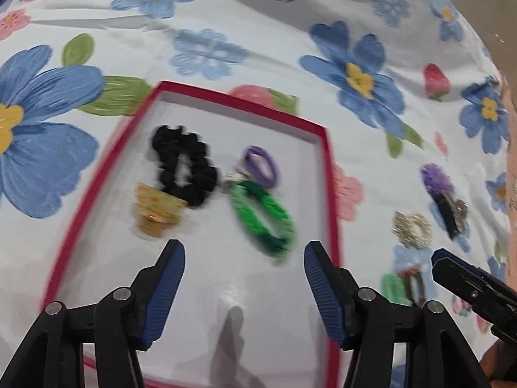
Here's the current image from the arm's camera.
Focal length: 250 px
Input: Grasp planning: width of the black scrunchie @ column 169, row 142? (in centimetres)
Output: That'd be about 4.5 centimetres.
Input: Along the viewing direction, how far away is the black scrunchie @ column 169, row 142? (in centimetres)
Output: 22.8 centimetres from the camera.
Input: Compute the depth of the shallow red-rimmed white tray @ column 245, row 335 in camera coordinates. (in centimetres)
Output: The camera is 16.6 centimetres from the shallow red-rimmed white tray @ column 245, row 335.
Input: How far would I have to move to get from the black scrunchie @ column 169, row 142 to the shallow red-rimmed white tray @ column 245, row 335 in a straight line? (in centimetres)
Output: Straight line: 18.1 centimetres.
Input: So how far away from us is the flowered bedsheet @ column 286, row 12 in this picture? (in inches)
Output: That's 15.0 inches.
